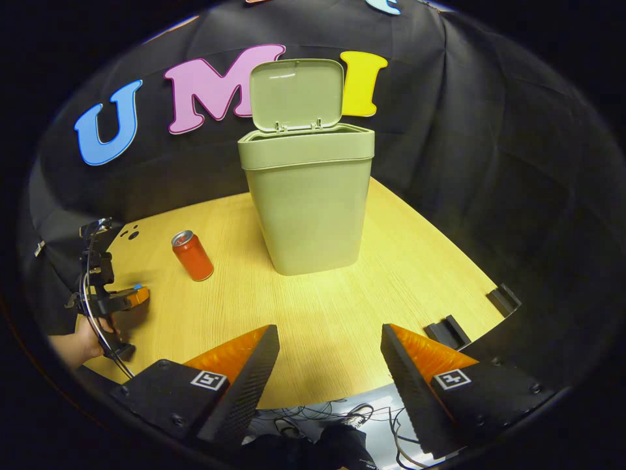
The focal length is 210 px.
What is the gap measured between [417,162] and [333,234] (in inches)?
27.62

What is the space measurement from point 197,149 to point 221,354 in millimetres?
671

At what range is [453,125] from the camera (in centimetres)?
55.1

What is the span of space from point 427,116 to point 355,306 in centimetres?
81.6

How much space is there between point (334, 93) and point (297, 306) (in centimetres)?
48.9

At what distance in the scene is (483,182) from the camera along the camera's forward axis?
537mm

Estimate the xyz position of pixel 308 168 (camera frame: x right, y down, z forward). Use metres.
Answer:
(-0.008, -0.102, 0.270)

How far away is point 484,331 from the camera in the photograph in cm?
24.5

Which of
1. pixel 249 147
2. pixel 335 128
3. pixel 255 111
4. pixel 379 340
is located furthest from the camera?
pixel 335 128

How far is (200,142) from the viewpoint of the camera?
0.53 m

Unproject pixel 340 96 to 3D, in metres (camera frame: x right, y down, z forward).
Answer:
(0.052, -0.340, 0.357)

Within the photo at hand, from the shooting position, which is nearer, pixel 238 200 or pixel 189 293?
pixel 189 293

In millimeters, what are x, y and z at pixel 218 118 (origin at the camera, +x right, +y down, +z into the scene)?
(-286, -387, 482)

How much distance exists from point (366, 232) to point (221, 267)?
0.36 m

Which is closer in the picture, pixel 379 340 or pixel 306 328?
pixel 379 340

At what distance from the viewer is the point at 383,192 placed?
2.234ft

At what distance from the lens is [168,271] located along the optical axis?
434 mm

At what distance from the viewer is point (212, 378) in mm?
63

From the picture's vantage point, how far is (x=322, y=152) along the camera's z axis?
25.6 cm

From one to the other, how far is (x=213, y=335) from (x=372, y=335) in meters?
0.27

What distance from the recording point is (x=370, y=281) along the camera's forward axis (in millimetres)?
385

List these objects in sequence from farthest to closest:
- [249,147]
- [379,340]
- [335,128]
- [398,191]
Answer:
1. [398,191]
2. [335,128]
3. [379,340]
4. [249,147]
